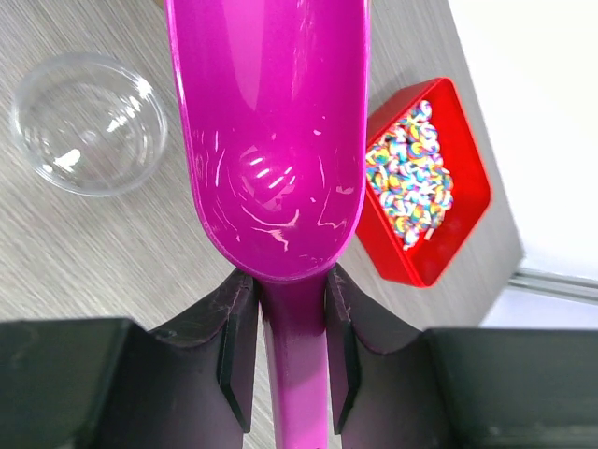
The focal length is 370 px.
Input: what is distance of the point at (575, 230) to the camera
(Unit: centimeters) Leave out the unit.
Output: 57.1
Input: Which would the camera see as farther away: the point at (61, 239) or the point at (340, 155)?
Output: point at (61, 239)
Input: How long would a straight line from the point at (575, 230) to the point at (340, 155) be? (Unit: centimeters) Leave out the unit.
Output: 61.2
Input: How far apart, point to point, are the point at (291, 315) and the point at (61, 239)? (Unit: centimeters) Leave out the unit.
Output: 21.2
Input: distance camera the point at (553, 52)
(Unit: centimeters) Leave out the unit.
Output: 45.2
Input: what is distance of the point at (291, 315) to the camera
(Unit: centimeters) Leave out the unit.
Output: 12.6
Input: Distance of the point at (563, 110) from the lens? (Unit: centimeters) Leave out the unit.
Output: 48.2
